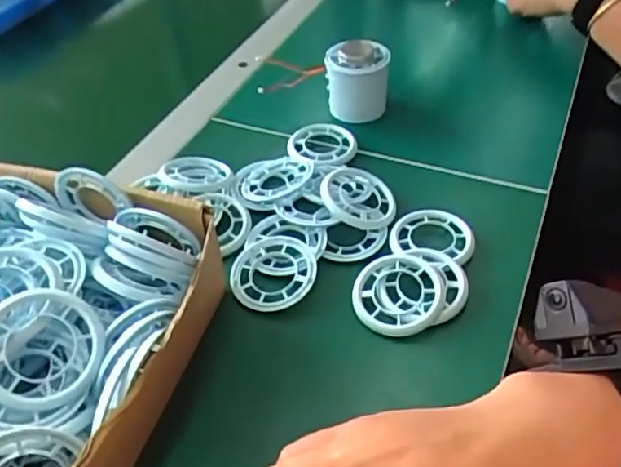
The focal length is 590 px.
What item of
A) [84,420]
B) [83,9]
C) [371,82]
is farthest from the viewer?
[83,9]

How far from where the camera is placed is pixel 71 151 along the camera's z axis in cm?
109.0

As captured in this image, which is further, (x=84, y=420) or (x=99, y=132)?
(x=99, y=132)

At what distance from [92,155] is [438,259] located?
0.893 m

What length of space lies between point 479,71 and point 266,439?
0.489 meters

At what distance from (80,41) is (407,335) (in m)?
0.738

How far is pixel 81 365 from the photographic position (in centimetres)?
30.2

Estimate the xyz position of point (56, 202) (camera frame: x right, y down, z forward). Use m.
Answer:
(-0.163, -0.020, 0.382)

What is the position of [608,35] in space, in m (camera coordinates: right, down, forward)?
(0.265, -0.176, 0.529)

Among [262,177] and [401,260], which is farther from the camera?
[262,177]

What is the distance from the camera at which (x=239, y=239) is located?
423 mm

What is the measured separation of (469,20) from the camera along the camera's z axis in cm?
68.0

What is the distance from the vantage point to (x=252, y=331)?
1.236ft

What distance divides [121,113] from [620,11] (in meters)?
0.829

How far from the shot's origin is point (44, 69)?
2.971ft

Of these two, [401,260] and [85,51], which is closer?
[401,260]

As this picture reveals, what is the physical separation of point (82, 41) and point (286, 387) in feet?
2.378

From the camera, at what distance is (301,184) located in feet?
1.428

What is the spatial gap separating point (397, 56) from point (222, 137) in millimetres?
179

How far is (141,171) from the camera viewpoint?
2.866 feet

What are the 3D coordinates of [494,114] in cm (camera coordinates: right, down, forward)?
(22.1, -14.3, 71.4)

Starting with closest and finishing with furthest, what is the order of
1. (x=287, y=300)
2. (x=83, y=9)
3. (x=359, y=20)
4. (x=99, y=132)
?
(x=287, y=300) < (x=359, y=20) < (x=83, y=9) < (x=99, y=132)

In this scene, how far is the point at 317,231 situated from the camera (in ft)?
1.365
